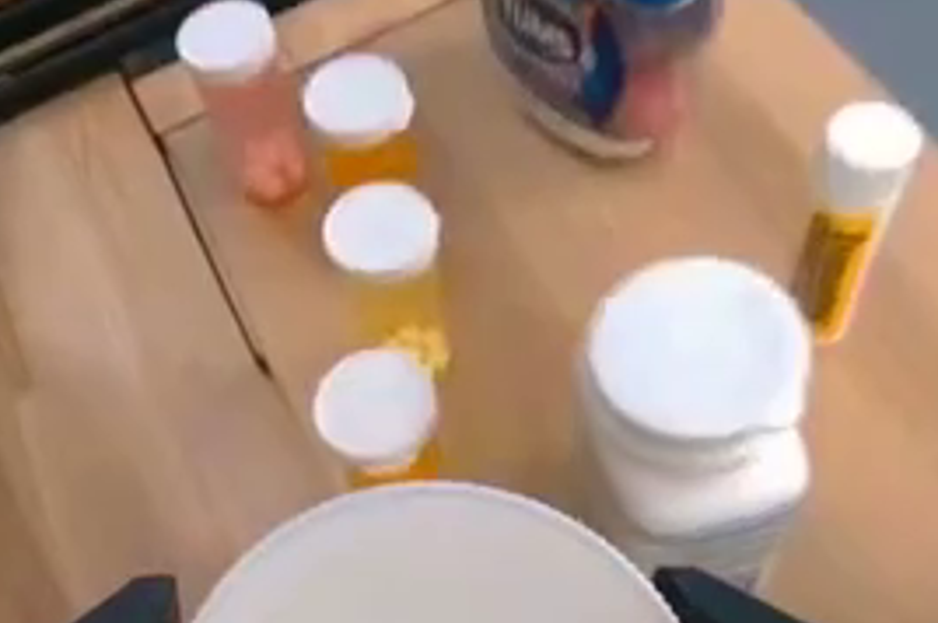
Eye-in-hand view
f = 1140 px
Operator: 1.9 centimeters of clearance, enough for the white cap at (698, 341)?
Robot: Nope.
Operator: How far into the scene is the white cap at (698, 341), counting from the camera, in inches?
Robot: 8.2
